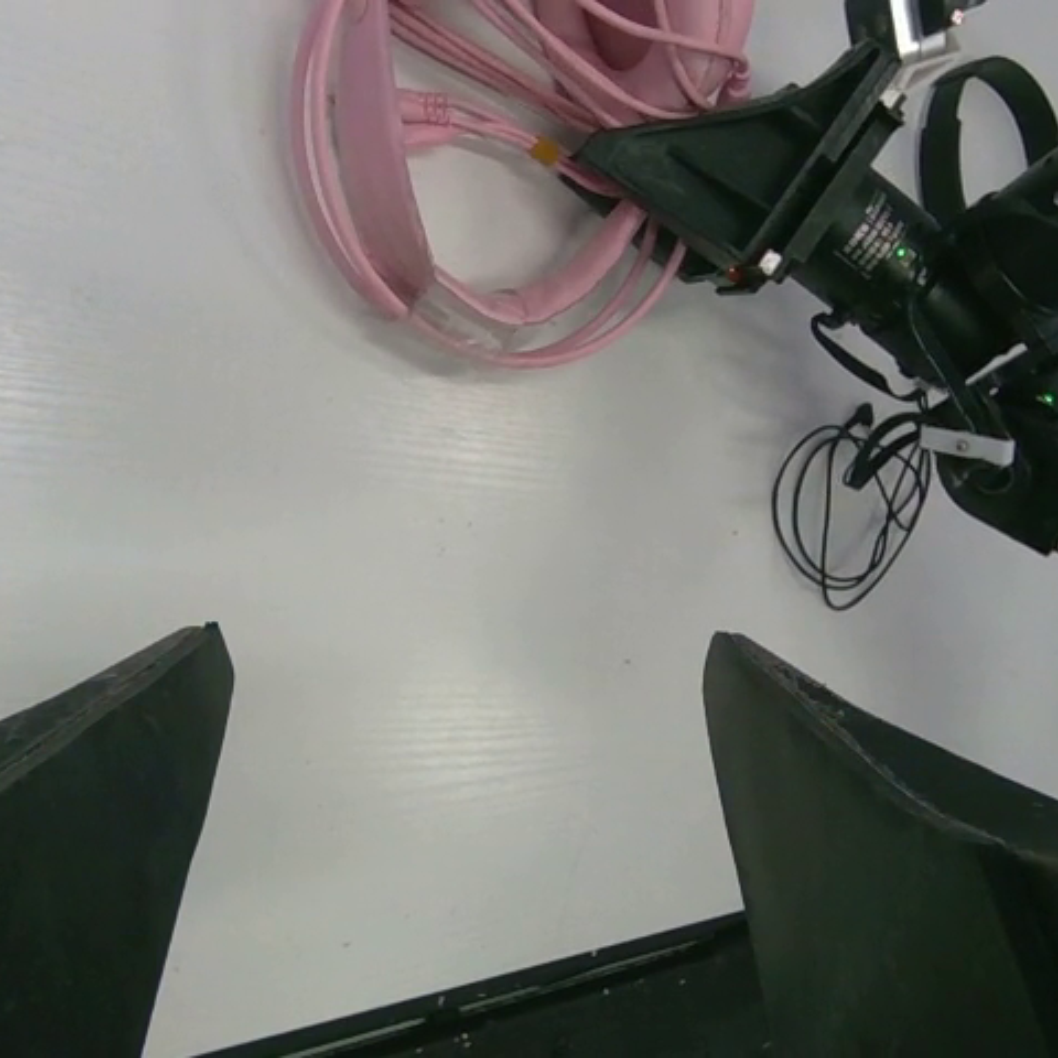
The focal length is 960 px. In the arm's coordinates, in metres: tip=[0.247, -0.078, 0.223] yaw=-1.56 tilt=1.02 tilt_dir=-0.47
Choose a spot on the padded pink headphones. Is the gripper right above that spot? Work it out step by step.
Padded pink headphones: at (640, 56)
Spot straight below the gripper: (108, 569)
Offset right in the image ≈ 0.181 m
Offset up in the image ≈ 0.197 m
Image right, in the arm's axes = (cos(yaw), sin(yaw)) = (cos(-1.56), sin(-1.56)) = (0.011, -1.000)
Image up, in the arm's axes = (-sin(yaw), cos(yaw)) = (1.000, 0.011)
Move = offset right × image right + offset up × image up = 0.181 × (0.011, -1.000) + 0.197 × (1.000, 0.011) = (0.199, -0.179) m
Goal = tip + move = (0.247, -0.078) + (0.199, -0.179) = (0.446, -0.257) m
Length of the move = √(0.199² + (-0.179)²) = 0.268 m
Lined up (within 0.02 m)? 0.268 ≥ 0.02, so no
